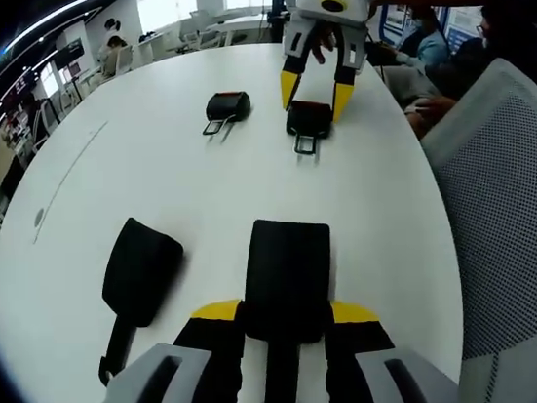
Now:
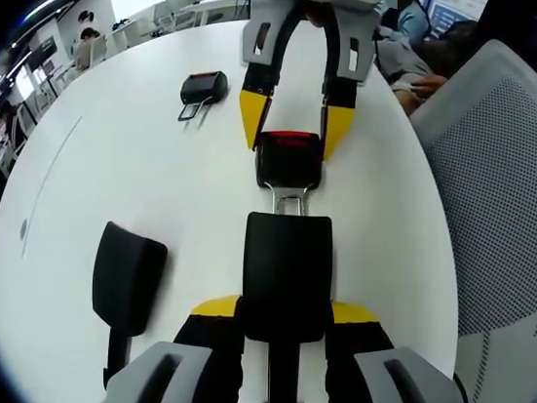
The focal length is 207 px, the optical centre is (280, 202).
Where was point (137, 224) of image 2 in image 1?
[157, 222]
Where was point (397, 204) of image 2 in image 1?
[404, 221]
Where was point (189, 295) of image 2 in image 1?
[198, 294]
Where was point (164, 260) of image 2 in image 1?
[179, 257]
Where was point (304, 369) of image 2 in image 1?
[304, 374]
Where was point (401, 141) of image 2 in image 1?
[410, 162]
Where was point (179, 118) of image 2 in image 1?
[204, 132]
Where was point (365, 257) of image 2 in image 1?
[371, 269]
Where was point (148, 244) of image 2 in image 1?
[166, 241]
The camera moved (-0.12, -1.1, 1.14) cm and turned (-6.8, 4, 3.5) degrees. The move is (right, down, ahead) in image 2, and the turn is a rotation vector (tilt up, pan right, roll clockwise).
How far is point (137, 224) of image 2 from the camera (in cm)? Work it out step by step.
Match in image 1: (157, 222)
Lens distortion: too large to triangulate
Depth: about 15.0 cm
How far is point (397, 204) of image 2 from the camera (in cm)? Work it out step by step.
Match in image 1: (404, 221)
Lens distortion: too large to triangulate
Depth: about 16.3 cm
